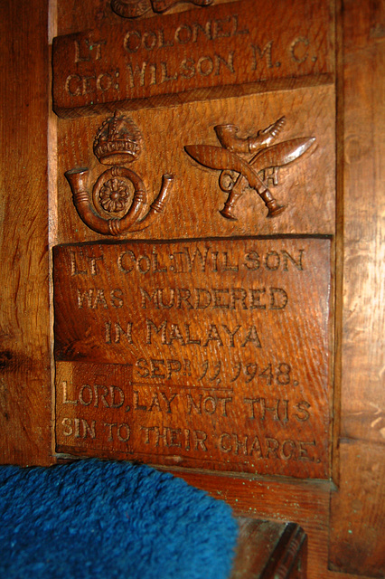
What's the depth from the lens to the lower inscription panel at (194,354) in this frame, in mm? 566mm.
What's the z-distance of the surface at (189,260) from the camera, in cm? 56.3cm.
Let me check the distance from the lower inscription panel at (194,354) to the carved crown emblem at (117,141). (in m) 0.213m.
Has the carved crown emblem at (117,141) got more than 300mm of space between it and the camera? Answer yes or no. Yes.
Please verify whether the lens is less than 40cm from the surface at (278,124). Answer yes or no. No.
